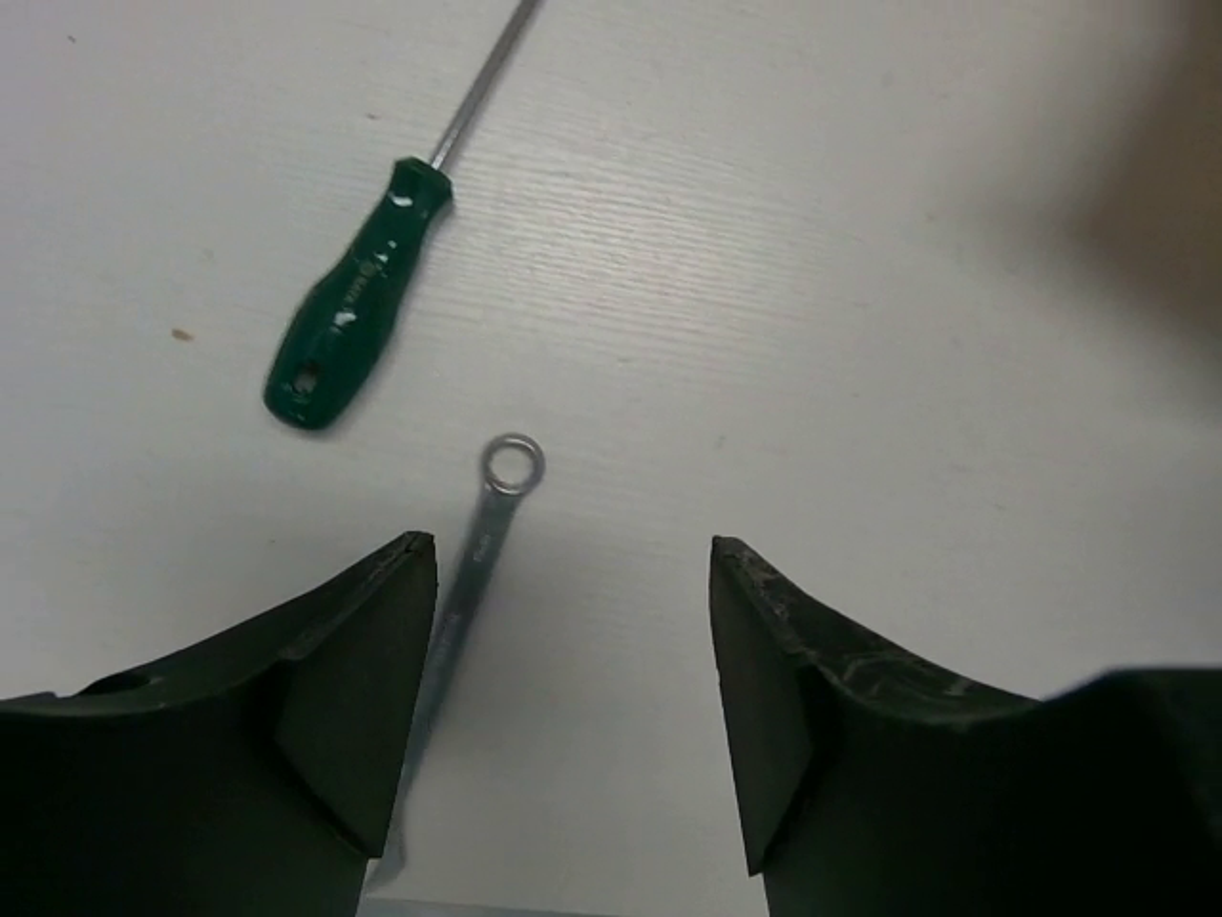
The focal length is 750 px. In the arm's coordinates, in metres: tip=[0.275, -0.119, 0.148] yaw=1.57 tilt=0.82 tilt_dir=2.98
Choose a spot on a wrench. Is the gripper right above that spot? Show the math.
Wrench: at (503, 495)
Going straight down, the gripper lands at: (522, 482)
Gap right in the picture ≈ -0.007 m
Gap up in the picture ≈ -0.005 m
Picture right, in the arm's axes = (cos(yaw), sin(yaw)) = (cos(1.57), sin(1.57)) = (0.001, 1.000)
Picture up, in the arm's axes = (-sin(yaw), cos(yaw)) = (-1.000, 0.001)
Move = gap right · picture right + gap up · picture up = -0.007 · (0.001, 1.000) + (-0.005) · (-1.000, 0.001) = (0.005, -0.007) m
New position = tip + move = (0.275, -0.119) + (0.005, -0.007) = (0.280, -0.126) m
Distance to move = √(0.005² + (-0.007)²) = 0.009 m
Lined up (within 0.02 m)? 0.009 < 0.02, so yes
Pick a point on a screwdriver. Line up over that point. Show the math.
Screwdriver: at (337, 335)
Going straight down, the gripper lands at: (522, 482)
Gap right in the picture ≈ -0.061 m
Gap up in the picture ≈ 0.051 m
Picture right, in the arm's axes = (cos(yaw), sin(yaw)) = (cos(1.57), sin(1.57)) = (0.001, 1.000)
Picture up, in the arm's axes = (-sin(yaw), cos(yaw)) = (-1.000, 0.001)
Move = gap right · picture right + gap up · picture up = -0.061 · (0.001, 1.000) + 0.051 · (-1.000, 0.001) = (-0.051, -0.061) m
New position = tip + move = (0.275, -0.119) + (-0.051, -0.061) = (0.224, -0.180) m
Distance to move = √((-0.051)² + (-0.061)²) = 0.080 m
Already lined up (within 0.02 m)? 0.080 ≥ 0.02, so no
